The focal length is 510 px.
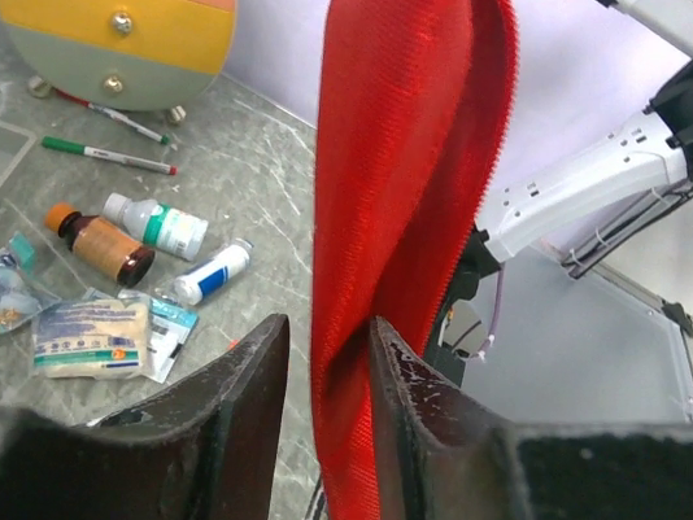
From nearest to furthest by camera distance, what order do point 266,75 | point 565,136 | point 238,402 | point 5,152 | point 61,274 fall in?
point 238,402, point 61,274, point 5,152, point 565,136, point 266,75

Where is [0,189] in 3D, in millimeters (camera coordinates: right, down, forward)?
(-322, -65, 469)

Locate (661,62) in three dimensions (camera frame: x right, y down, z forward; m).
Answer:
(0.407, -0.255, 0.652)

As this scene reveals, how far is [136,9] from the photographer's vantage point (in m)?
0.524

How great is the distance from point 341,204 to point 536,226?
44.3 centimetres

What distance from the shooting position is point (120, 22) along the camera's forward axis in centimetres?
52.4

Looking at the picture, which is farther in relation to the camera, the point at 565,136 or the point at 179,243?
the point at 565,136

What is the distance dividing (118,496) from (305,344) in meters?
0.501

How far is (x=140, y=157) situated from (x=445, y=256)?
55.6cm

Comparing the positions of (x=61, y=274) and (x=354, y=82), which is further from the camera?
(x=61, y=274)

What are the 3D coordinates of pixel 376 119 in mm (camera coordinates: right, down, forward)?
(6, -27, 99)

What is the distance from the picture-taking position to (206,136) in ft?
2.229

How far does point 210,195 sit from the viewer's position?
2.023 feet

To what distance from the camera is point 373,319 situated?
0.136 meters

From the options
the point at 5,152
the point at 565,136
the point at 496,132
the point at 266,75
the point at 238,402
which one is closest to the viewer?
the point at 238,402

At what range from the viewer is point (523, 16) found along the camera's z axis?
26.03 inches

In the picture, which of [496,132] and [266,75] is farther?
[266,75]

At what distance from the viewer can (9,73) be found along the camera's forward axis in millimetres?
601

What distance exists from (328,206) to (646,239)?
0.904 metres

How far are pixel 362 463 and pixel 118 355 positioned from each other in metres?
0.348

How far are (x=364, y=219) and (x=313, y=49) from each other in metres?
0.736

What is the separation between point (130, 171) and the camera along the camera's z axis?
1.922 feet

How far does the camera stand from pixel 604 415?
26.51 inches
